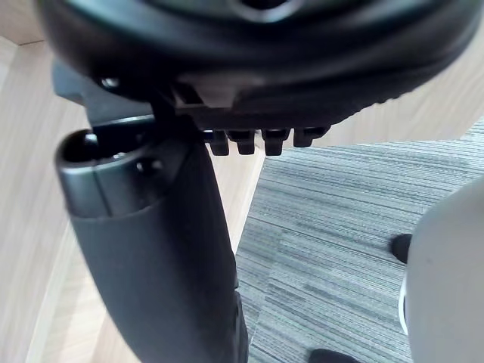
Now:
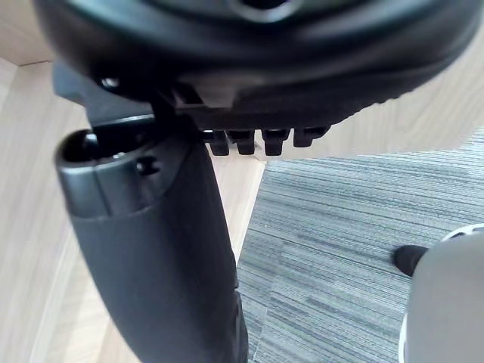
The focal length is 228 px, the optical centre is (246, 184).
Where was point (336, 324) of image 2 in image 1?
[333, 310]
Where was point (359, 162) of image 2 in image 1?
[360, 152]
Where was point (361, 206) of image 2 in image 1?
[360, 195]
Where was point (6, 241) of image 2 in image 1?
[7, 221]
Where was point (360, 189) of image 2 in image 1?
[360, 178]
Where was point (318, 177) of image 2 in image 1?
[318, 166]
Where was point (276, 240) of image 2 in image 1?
[275, 228]
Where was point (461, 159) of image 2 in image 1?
[461, 150]
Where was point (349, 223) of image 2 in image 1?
[348, 212]
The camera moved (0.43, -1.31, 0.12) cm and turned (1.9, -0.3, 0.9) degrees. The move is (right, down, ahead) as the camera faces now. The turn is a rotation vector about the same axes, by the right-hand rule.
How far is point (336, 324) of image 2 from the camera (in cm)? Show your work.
Match in image 1: (333, 310)
Lens distortion: small
Without the rotation = (333, 310) rotated by (-1.9, 0.3, -0.9) degrees = (338, 319)
Shift in y = 319 - 324 = -5 px, too small to triangulate
Estimated depth ≈ 56.0 cm
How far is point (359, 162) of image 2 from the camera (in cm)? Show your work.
Match in image 1: (360, 152)
Lens distortion: small
Without the rotation = (360, 152) rotated by (-1.9, 0.3, -0.9) degrees = (361, 158)
Shift in y = 158 - 162 = -4 px, too small to triangulate
Estimated depth ≈ 62.3 cm
